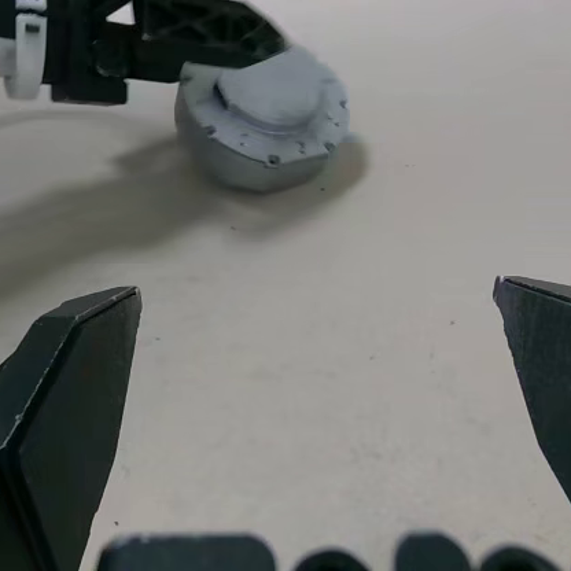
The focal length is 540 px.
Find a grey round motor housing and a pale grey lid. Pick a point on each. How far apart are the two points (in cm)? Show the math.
Grey round motor housing: pixel (236, 162), depth ≈ 25.8 cm
Pale grey lid: pixel (276, 89), depth ≈ 26.6 cm
Offset in the image plane ≈ 4.2 cm
Depth offset = 26.6 − 25.8 = 0.8 cm
Distance = √(offset in the image plane² + depth offset²) = √(4.2² + 0.8²) = 4.3 cm
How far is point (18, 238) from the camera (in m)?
0.256
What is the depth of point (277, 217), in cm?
26.4
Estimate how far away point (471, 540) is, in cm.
15.7
